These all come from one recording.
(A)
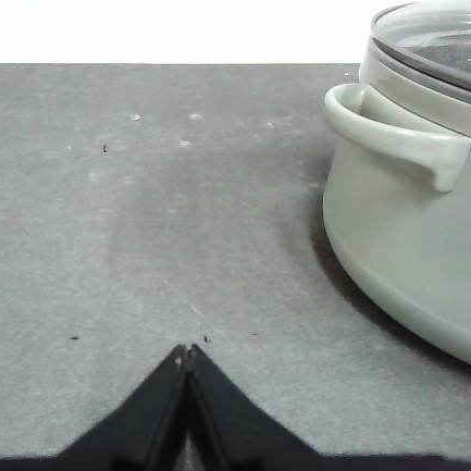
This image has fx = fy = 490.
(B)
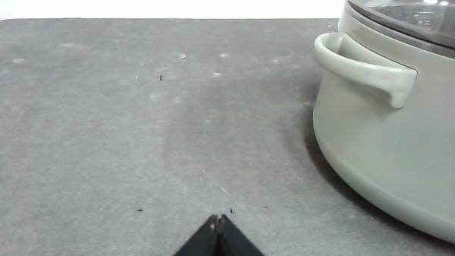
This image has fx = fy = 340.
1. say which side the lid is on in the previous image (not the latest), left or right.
Right.
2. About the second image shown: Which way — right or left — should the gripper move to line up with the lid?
Right.
